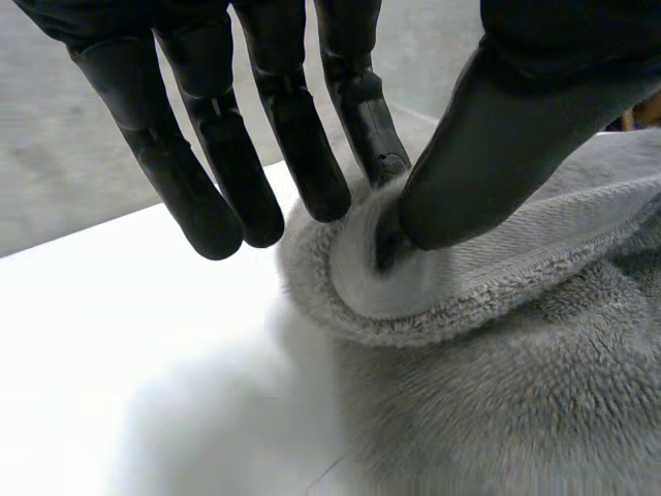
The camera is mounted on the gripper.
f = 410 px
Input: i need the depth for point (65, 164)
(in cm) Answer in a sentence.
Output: Point (65, 164) sits 53.3 cm from the camera.
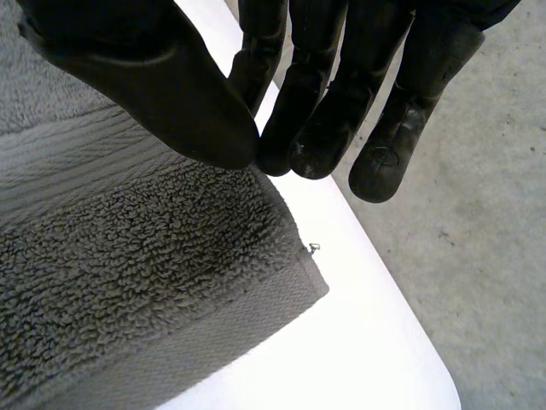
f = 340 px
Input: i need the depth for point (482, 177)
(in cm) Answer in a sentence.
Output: Point (482, 177) sits 48.2 cm from the camera.
